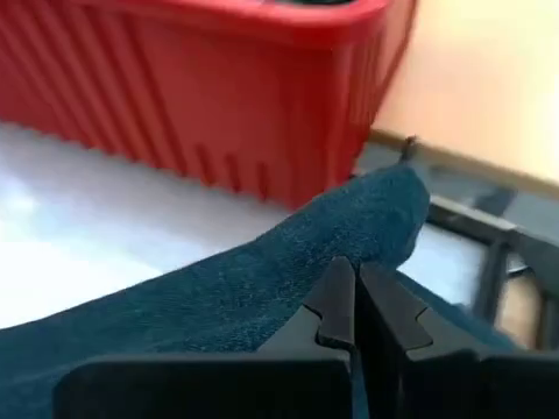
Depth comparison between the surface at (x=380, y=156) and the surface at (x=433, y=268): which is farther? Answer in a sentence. My answer is the surface at (x=380, y=156).
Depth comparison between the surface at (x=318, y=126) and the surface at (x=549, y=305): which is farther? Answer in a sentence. My answer is the surface at (x=549, y=305).
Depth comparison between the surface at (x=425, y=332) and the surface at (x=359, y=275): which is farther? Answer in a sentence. My answer is the surface at (x=359, y=275).
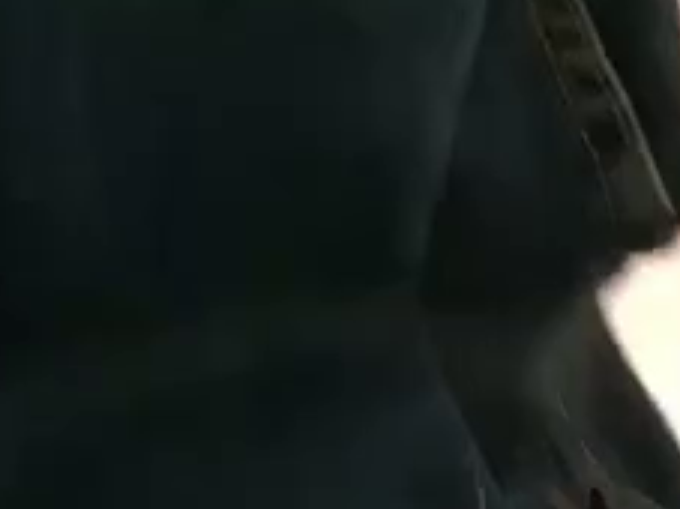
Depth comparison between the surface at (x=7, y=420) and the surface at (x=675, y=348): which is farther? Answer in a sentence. My answer is the surface at (x=675, y=348).
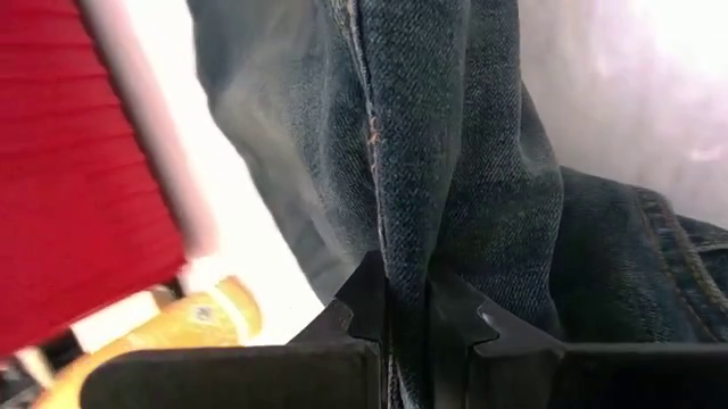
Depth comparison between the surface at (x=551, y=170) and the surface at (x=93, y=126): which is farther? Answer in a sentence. My answer is the surface at (x=93, y=126).
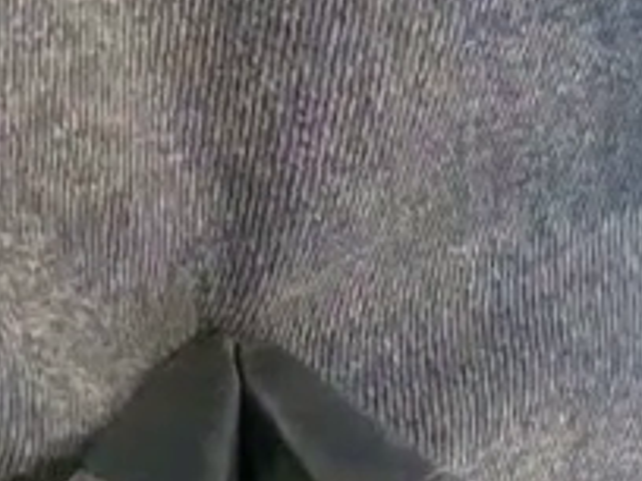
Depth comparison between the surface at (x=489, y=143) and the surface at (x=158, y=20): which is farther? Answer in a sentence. My answer is the surface at (x=489, y=143).
